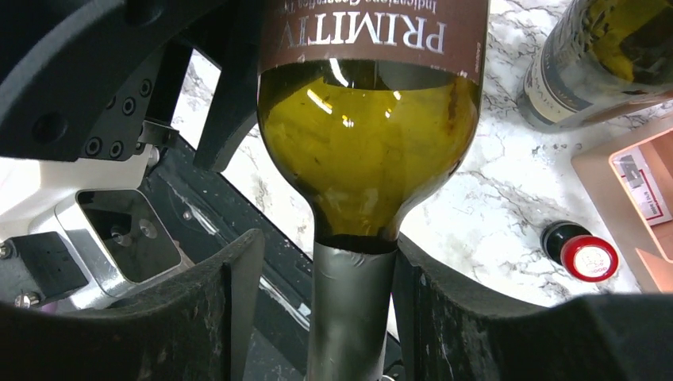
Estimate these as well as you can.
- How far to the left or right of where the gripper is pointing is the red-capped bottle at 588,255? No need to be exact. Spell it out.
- right by one hundred ninety-five millimetres
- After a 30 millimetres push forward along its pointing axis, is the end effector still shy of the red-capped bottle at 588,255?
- yep
